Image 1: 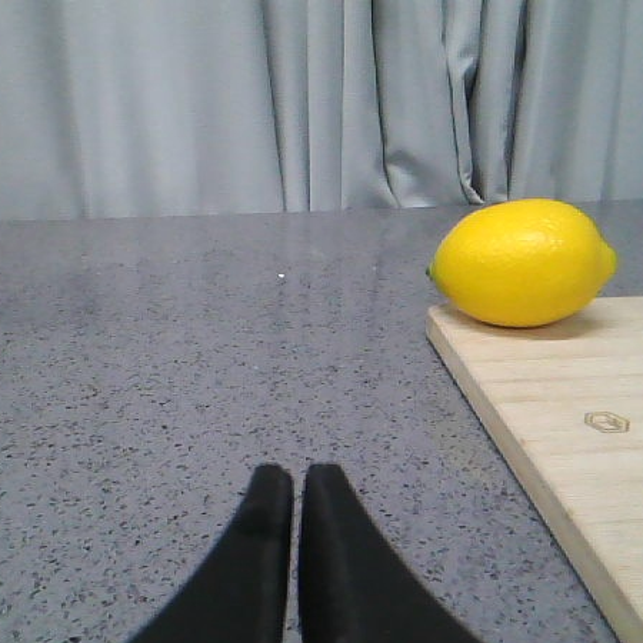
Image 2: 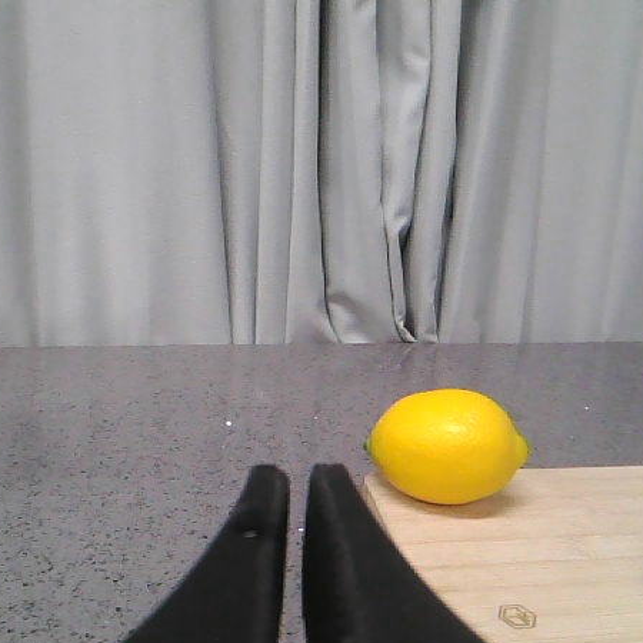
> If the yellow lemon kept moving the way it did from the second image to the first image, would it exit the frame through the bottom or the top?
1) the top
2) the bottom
1) the top
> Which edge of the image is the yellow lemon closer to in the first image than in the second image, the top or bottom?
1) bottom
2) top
2) top
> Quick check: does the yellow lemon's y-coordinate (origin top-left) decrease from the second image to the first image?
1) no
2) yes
2) yes
